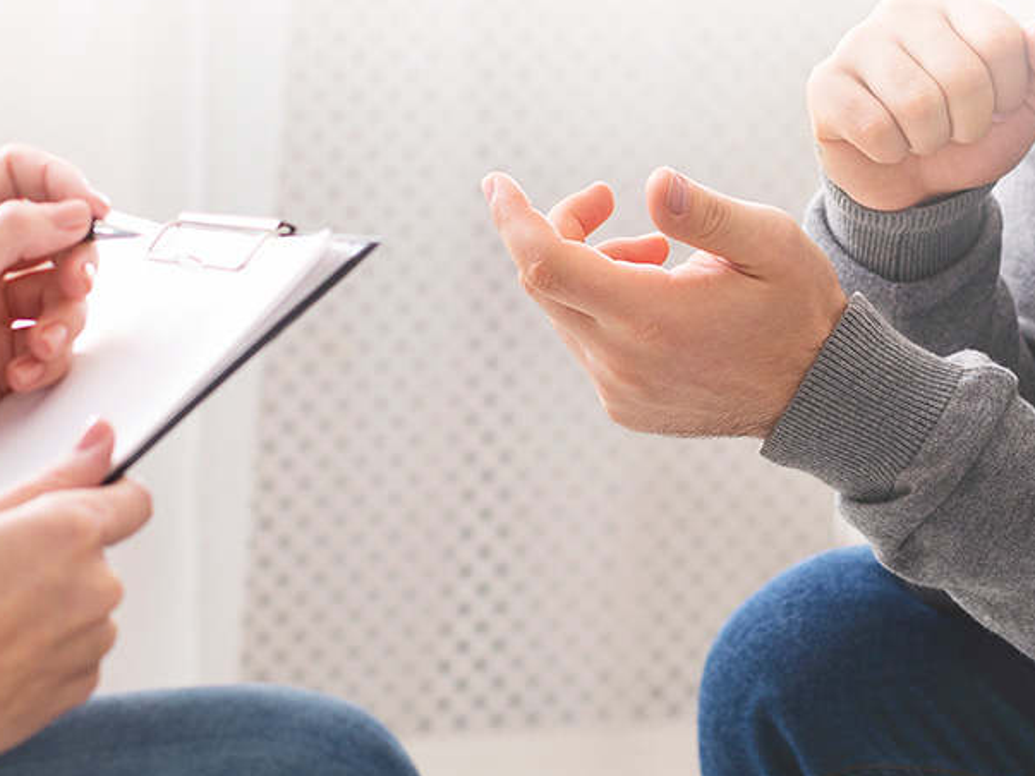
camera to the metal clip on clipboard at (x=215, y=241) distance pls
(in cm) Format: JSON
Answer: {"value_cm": 84.7}
